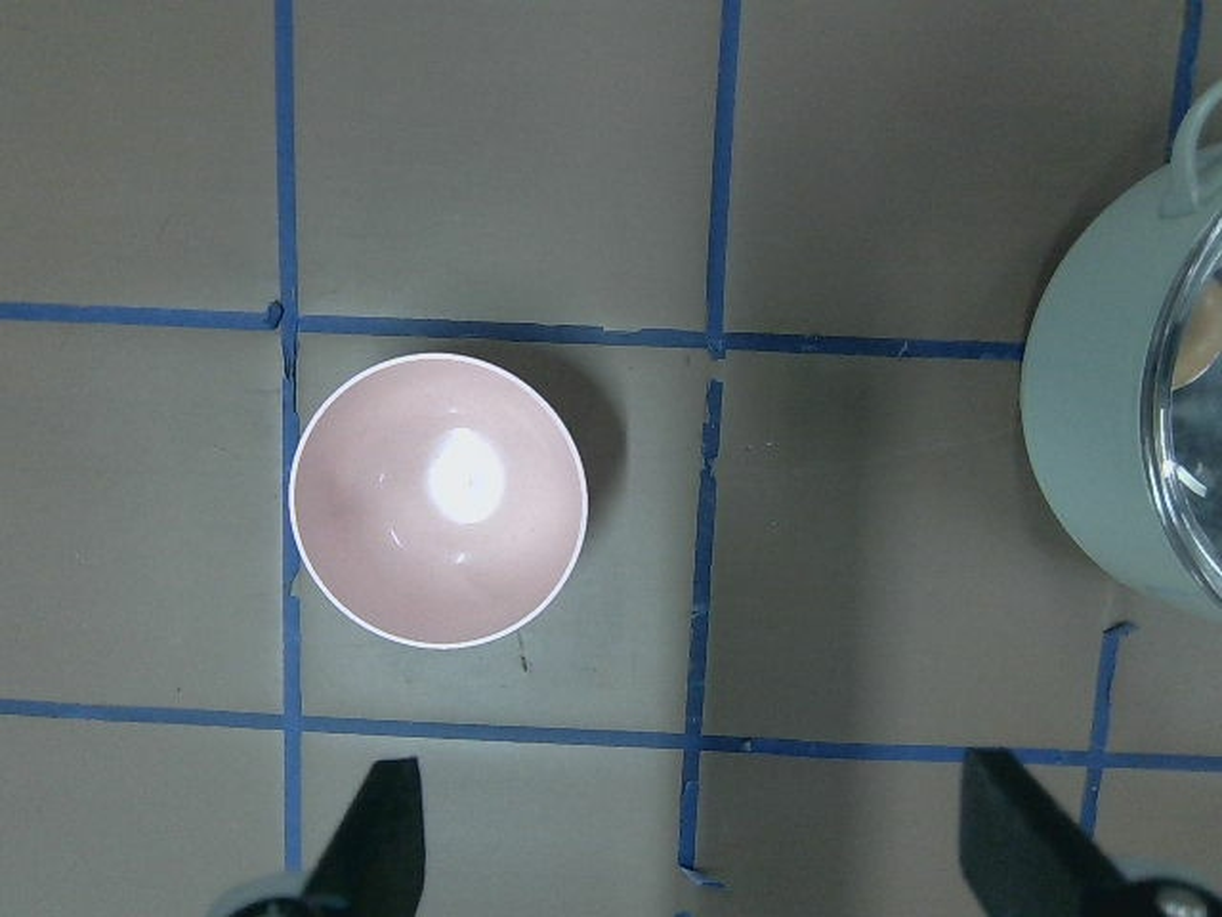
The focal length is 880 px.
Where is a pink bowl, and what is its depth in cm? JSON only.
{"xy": [440, 501], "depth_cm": 50.7}
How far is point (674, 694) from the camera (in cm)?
52.5
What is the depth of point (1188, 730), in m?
0.520
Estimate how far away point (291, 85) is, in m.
0.481
